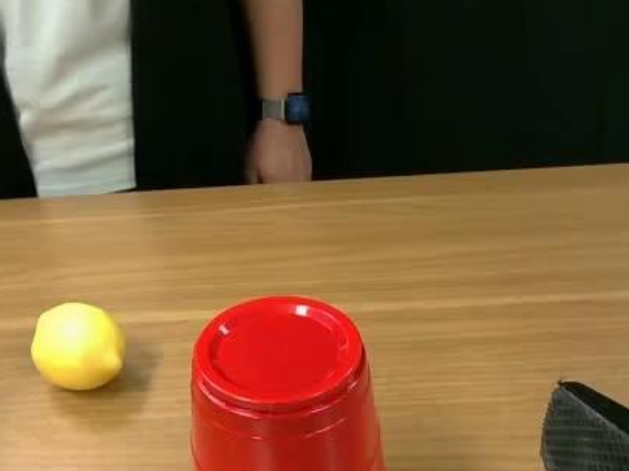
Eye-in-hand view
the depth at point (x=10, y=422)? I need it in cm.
About 34.5 centimetres from the camera.

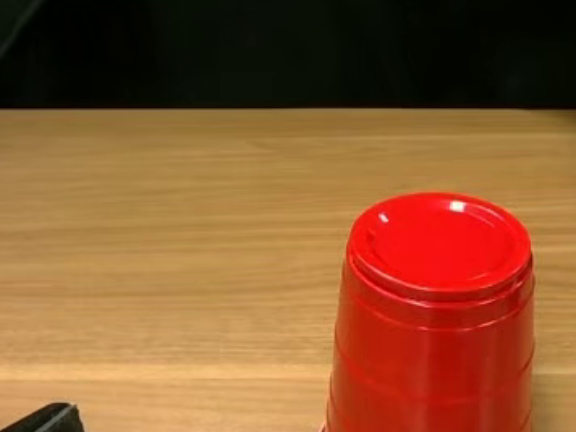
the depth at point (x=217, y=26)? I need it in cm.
About 63.8 centimetres from the camera.

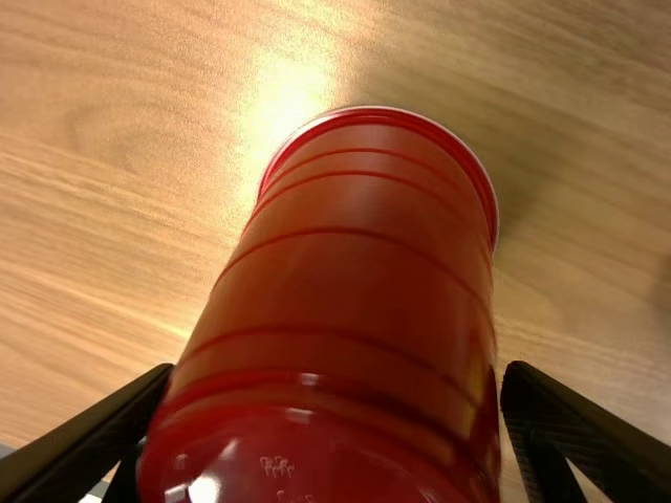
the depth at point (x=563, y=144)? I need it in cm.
About 13.5 centimetres from the camera.

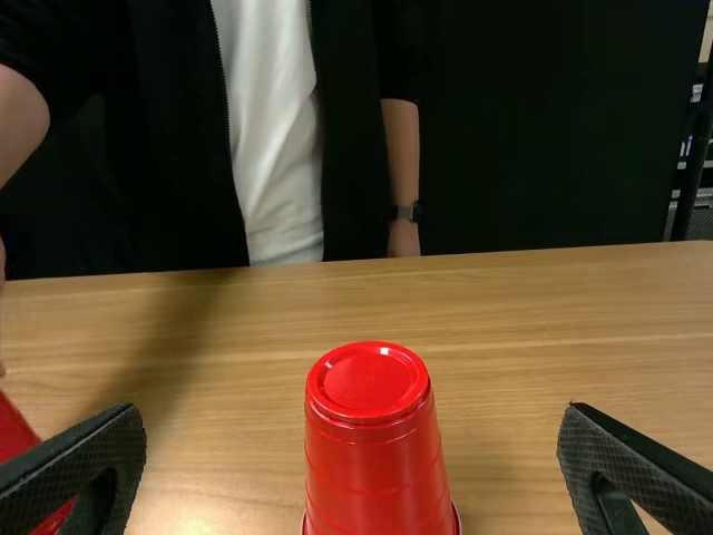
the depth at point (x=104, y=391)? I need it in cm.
About 41.0 centimetres from the camera.

